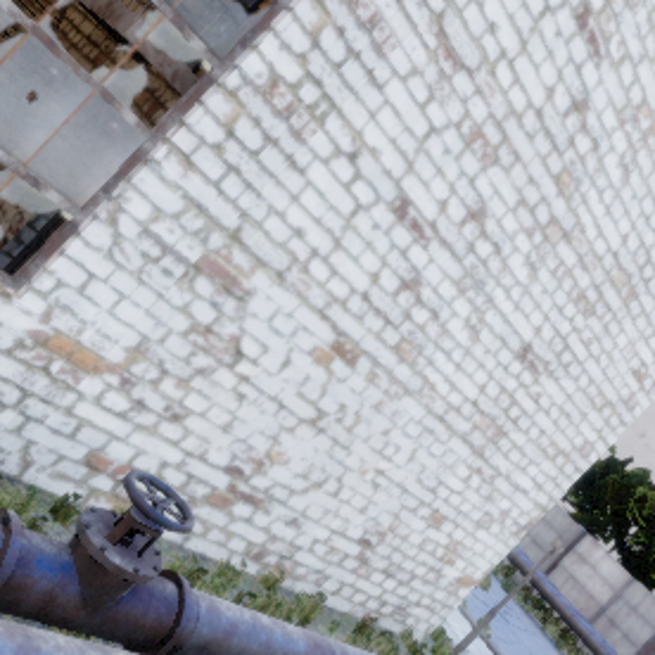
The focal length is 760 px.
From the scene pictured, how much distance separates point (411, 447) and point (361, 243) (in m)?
3.78

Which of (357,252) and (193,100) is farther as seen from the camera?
(357,252)

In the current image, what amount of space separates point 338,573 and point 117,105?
8.04 m

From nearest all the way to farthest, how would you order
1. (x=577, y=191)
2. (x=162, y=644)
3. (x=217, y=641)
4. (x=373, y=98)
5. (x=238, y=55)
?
(x=162, y=644)
(x=217, y=641)
(x=238, y=55)
(x=373, y=98)
(x=577, y=191)

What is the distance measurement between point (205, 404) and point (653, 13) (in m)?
7.74

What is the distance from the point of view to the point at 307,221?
29.8 feet

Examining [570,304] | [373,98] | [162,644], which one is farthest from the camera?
[570,304]

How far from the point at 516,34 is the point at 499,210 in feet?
7.30

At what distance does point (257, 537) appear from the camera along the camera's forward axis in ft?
36.7

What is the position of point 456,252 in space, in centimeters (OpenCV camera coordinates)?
(181, -100, 1031)

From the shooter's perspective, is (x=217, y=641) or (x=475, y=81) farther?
(x=475, y=81)

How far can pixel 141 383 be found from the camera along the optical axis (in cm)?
915

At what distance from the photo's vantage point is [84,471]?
938 centimetres

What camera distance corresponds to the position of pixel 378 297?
33.1 ft

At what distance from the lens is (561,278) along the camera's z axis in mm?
11480

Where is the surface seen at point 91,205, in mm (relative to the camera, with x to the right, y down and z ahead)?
(-2301, -1194, 8126)

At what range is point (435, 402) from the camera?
11532 millimetres

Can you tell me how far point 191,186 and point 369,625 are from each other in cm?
792

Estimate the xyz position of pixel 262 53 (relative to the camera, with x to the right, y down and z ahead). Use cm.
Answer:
(-59, -272, 798)

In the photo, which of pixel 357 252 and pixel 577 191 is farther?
pixel 577 191

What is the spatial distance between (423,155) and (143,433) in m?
4.78

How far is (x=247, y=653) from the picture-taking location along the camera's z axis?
6.88m

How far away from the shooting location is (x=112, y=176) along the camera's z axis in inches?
319
